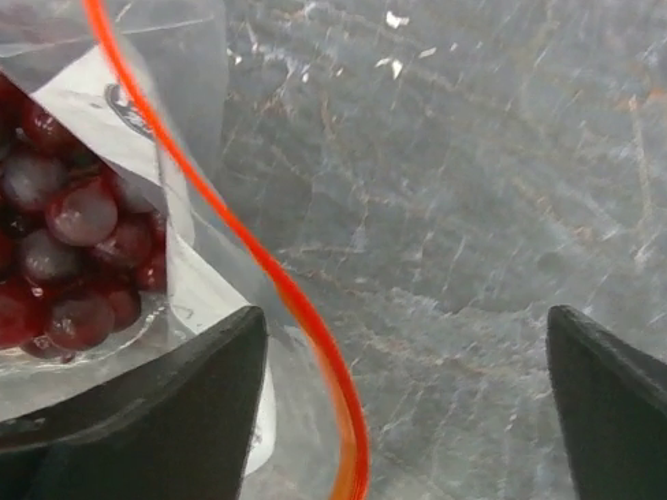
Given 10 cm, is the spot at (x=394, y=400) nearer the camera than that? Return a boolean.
False
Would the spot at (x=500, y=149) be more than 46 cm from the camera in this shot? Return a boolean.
False
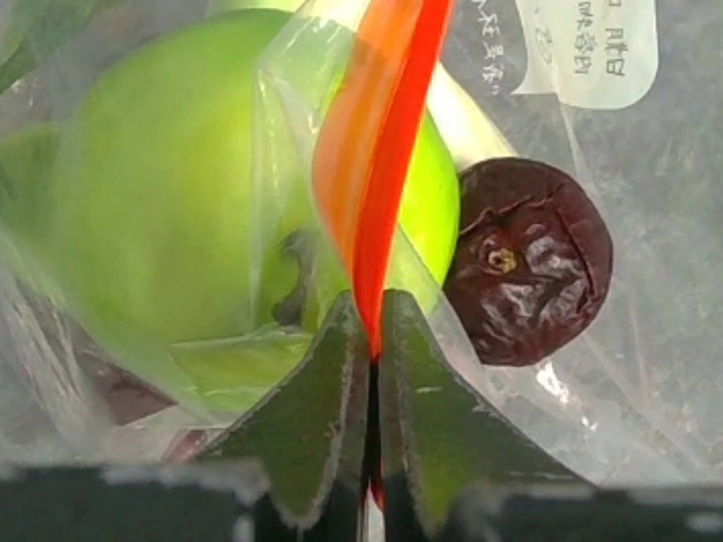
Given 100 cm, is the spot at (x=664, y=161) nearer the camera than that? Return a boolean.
True
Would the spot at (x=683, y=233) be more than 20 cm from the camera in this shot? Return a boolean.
True
